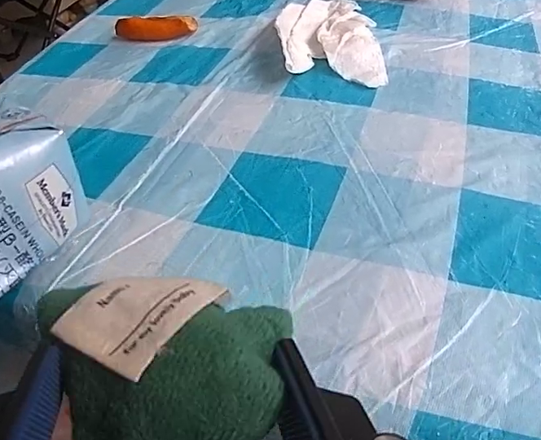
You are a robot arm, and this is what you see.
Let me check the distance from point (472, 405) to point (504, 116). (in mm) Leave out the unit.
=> 174
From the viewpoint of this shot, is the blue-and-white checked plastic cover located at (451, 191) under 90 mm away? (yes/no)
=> No
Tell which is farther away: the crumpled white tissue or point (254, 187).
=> crumpled white tissue
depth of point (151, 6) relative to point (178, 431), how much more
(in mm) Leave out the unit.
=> 329
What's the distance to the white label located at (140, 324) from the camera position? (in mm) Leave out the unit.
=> 106
